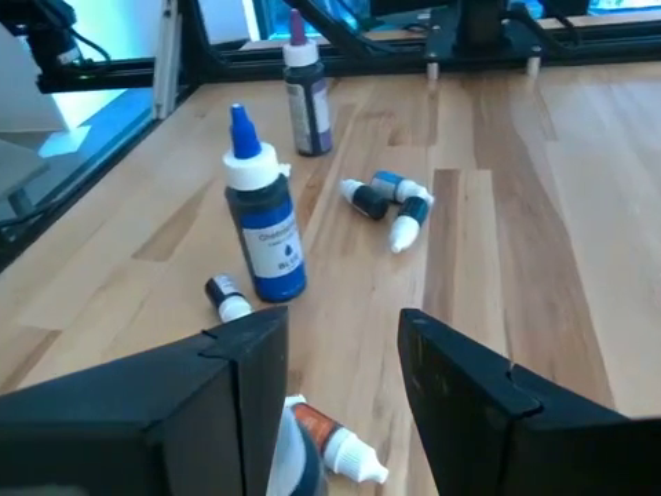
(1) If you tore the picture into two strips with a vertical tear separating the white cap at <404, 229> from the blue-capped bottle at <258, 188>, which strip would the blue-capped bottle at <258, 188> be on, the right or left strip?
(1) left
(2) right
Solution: (1) left
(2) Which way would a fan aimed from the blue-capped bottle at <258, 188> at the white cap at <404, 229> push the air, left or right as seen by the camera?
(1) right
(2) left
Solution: (1) right
